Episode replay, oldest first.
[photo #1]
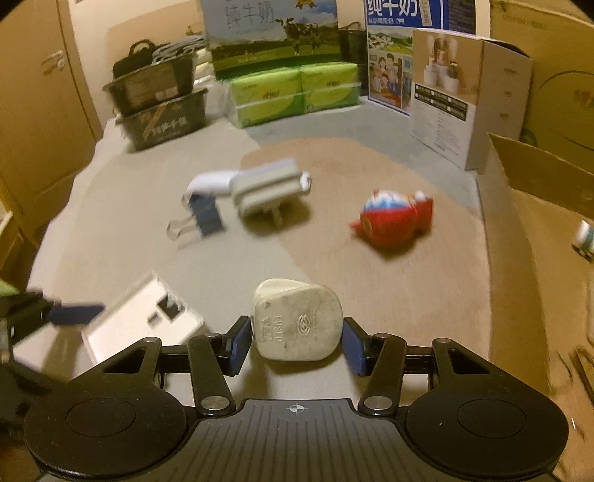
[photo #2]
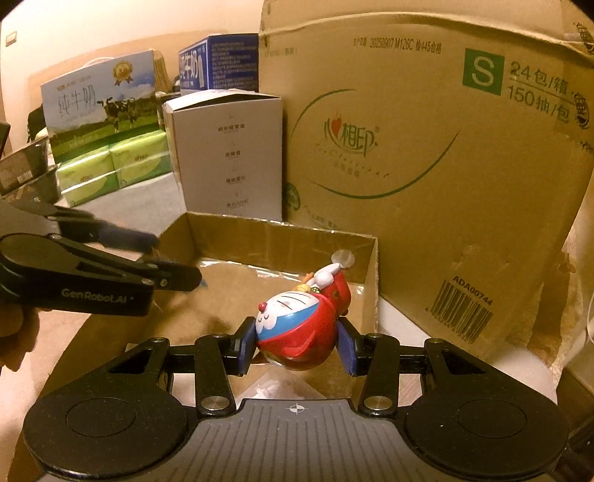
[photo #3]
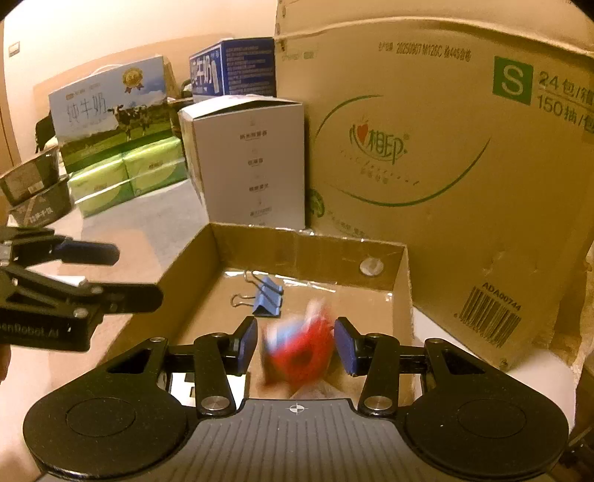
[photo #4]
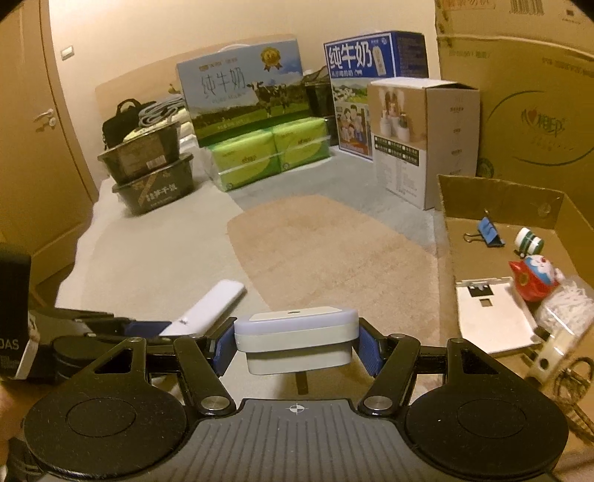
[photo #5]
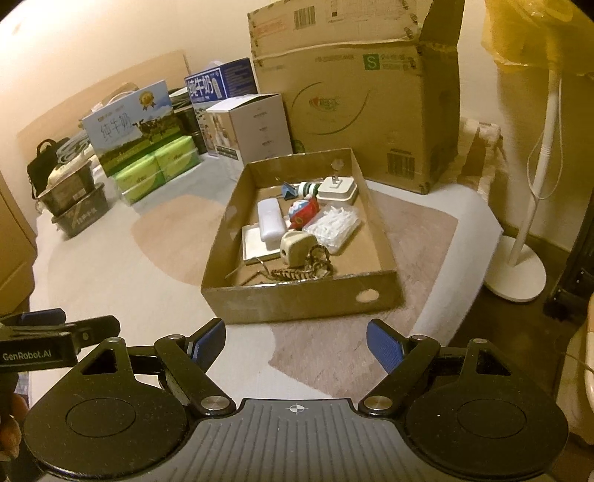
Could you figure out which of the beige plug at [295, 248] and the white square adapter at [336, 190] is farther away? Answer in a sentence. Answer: Between the beige plug at [295, 248] and the white square adapter at [336, 190], the object deeper in the scene is the white square adapter.
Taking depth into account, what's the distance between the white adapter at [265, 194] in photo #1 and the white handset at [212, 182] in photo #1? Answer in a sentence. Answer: In the real scene, the white adapter at [265, 194] in photo #1 and the white handset at [212, 182] in photo #1 are separated by 11.1 centimeters, point to point.
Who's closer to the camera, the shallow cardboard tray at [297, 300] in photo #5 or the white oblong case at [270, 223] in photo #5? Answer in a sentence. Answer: Checking the shallow cardboard tray at [297, 300] in photo #5 against the white oblong case at [270, 223] in photo #5, the one with less depth is the shallow cardboard tray.
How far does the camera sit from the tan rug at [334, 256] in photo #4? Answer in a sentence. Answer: The image puts the tan rug at [334, 256] in photo #4 at a depth of 32.9 centimeters.
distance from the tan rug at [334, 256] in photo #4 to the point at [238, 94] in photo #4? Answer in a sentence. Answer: Going straight from the tan rug at [334, 256] in photo #4 to the point at [238, 94] in photo #4 covers 42.3 centimeters.
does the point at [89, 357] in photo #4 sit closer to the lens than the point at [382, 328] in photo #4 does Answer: yes
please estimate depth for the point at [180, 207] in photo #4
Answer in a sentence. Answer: The point at [180, 207] in photo #4 has a depth from the camera of 54.2 centimeters.
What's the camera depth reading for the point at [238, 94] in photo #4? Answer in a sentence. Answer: Looking through the camera, the point at [238, 94] in photo #4 is about 50.9 centimeters away.
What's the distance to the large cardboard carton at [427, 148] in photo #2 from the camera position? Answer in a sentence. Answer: The camera sees the large cardboard carton at [427, 148] in photo #2 at a depth of 18.2 centimeters.
